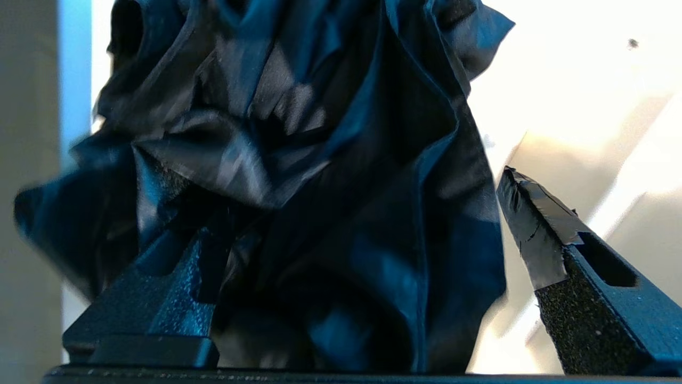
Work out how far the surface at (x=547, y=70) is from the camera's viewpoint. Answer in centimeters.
47.0 cm
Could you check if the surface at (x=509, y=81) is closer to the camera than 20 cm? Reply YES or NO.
NO
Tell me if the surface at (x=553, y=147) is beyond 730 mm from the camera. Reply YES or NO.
NO
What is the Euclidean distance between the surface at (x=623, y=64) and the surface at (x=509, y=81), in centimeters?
15.5 cm
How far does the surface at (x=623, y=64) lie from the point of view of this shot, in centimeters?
46.1 cm
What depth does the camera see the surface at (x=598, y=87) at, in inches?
18.7 in
